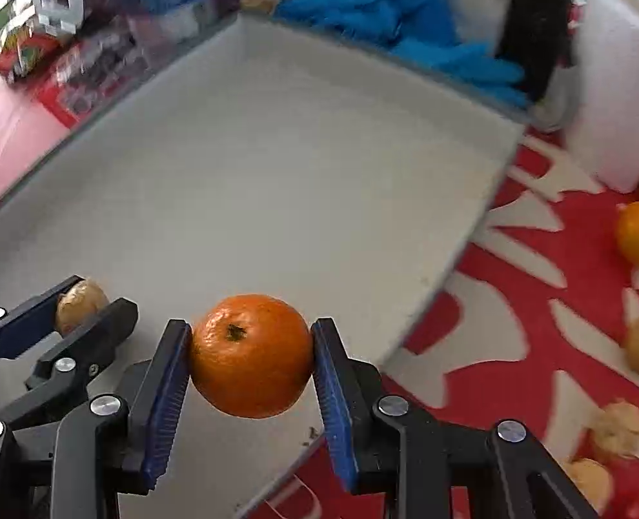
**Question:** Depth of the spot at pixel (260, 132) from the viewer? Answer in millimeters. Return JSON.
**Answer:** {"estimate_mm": 219}

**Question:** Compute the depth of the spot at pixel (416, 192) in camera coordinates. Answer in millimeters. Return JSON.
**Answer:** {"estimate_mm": 193}

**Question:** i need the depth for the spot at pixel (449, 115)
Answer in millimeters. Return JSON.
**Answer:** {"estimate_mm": 199}

